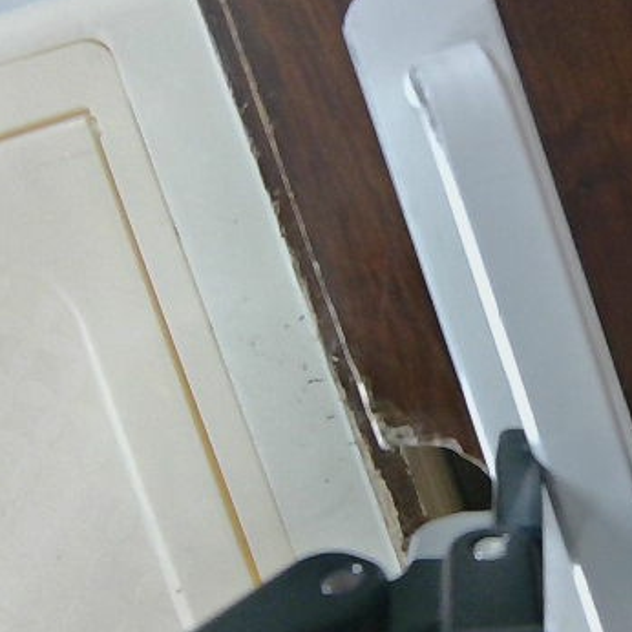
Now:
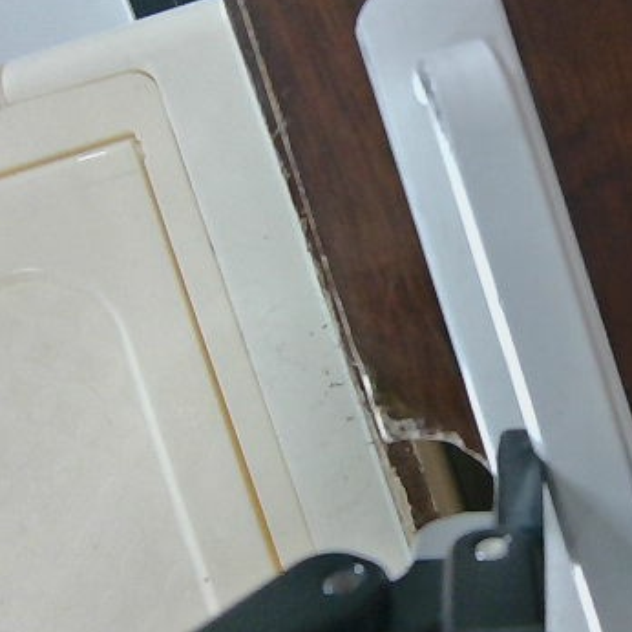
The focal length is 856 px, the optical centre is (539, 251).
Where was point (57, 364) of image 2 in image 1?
[11, 362]
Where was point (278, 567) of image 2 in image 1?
[256, 576]
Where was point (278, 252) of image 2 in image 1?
[249, 238]
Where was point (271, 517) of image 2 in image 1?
[247, 523]
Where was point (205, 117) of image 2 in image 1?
[166, 91]
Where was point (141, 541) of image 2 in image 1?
[108, 550]
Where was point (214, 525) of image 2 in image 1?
[186, 532]
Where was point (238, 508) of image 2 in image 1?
[211, 514]
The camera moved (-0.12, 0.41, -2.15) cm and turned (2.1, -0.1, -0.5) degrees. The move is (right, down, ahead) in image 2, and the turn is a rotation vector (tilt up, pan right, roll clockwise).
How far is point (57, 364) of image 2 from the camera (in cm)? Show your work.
In image 1: (11, 362)
Lens distortion: small
Corrected for the turn = (11, 362) rotated by (-2.1, 0.1, 0.5) degrees = (9, 389)
Shift in x = 9 − 57 = -48 px
Pixels from centre = 9 − 539 = -530 px
Depth = (focal length × move right − pixels from centre × move ahead) / shift = (856 × (-0.12) − (-530) × (-2.15)) / (-48) = (-102.72 − 1139.5) / (-48) = -1242.22 / (-48) = 25.9 cm
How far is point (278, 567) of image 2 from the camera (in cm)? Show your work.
In image 1: (256, 576)
Lens distortion: small
Corrected for the turn = (256, 576) rotated by (-2.1, 0.1, 0.5) degrees = (250, 610)
Shift in y = 610 − 567 = 43 px
Pixels from centre = 610 − 251 = 359 px
Depth = (focal length × move down − pixels from centre × move ahead) / shift = (856 × 0.41 − 359 × (-2.15)) / 43 = (350.96 − (-771.85)) / 43 = 1122.81 / 43 = 26.1 cm
